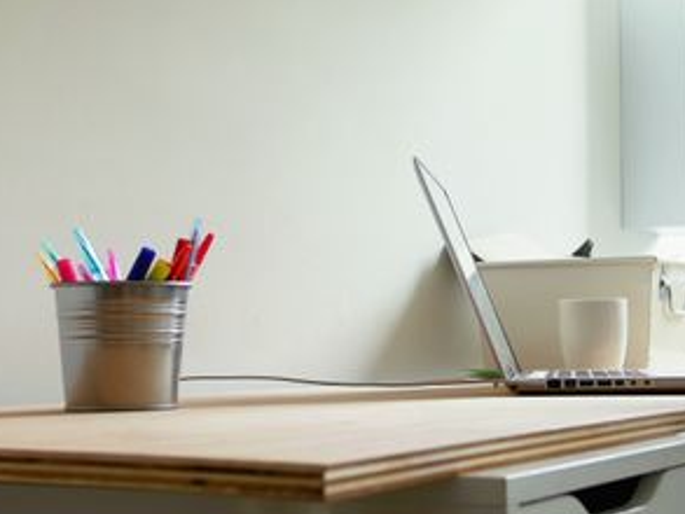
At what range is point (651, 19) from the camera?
2.55 meters

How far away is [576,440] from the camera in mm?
1001

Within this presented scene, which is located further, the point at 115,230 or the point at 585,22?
the point at 585,22

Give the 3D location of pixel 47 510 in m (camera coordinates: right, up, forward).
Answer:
(-0.18, -0.16, 0.95)

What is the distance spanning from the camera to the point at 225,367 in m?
1.62

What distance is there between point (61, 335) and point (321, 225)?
0.57 metres

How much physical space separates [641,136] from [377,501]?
1770 mm

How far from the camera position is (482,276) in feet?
6.48

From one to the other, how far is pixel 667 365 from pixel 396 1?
598mm

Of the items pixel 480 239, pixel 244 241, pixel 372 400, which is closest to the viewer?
pixel 372 400

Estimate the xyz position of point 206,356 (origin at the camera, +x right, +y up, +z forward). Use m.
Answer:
(-0.14, -0.10, 1.59)

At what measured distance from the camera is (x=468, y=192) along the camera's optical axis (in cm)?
209

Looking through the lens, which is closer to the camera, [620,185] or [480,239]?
[480,239]

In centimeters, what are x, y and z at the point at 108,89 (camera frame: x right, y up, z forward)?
(-23, 16, 149)

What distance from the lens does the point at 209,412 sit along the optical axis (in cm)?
121

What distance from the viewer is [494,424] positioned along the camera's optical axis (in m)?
1.03

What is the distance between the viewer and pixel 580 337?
1831mm

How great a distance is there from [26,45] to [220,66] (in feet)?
0.94

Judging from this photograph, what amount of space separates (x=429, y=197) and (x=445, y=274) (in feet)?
1.05

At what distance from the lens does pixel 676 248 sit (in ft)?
9.17

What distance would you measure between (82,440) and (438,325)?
1.15 metres

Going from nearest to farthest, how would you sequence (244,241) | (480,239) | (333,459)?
(333,459)
(244,241)
(480,239)

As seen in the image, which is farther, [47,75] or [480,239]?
[480,239]
